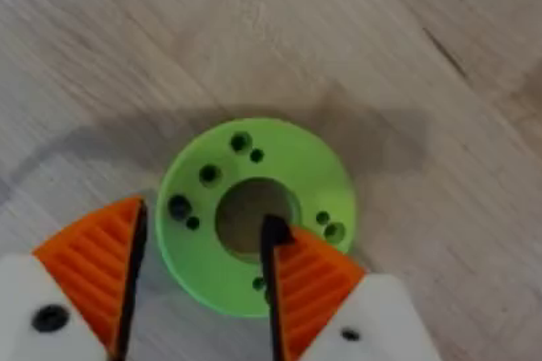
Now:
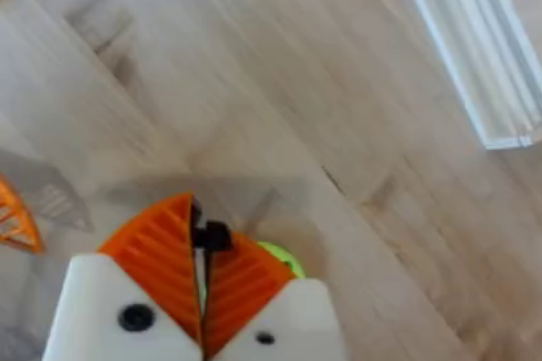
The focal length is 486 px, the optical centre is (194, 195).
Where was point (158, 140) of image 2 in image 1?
[112, 11]
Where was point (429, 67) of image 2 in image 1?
out of view
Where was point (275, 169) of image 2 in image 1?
[339, 45]
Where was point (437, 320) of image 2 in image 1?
out of view
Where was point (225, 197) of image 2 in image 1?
[248, 108]
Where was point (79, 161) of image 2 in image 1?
out of view
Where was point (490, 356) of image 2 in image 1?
out of view
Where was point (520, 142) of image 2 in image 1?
out of view
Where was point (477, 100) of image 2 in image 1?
out of view
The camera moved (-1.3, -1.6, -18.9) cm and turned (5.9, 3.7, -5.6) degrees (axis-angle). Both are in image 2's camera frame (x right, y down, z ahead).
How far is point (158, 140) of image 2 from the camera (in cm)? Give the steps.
In image 1: (112, 11)
Lens distortion: small
Corrected for the turn = (112, 11) rotated by (-5.9, -3.7, 5.6) degrees = (98, 56)
Disparity in y = 56 - 140 = -84 px
Pixels from centre = 56 - 195 = -139 px
Depth = (focal length × move down - pixels from centre × move ahead) / disparity = (486 × (-1.6) - (-139) × (-18.9)) / (-84) = (-777.6 - 2627.1) / (-84) = -3404.7 / (-84) = 40.5 cm
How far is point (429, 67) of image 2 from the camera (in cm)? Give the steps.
In image 1: out of view, so can't triangulate
Estimated depth ≈ 43.5 cm
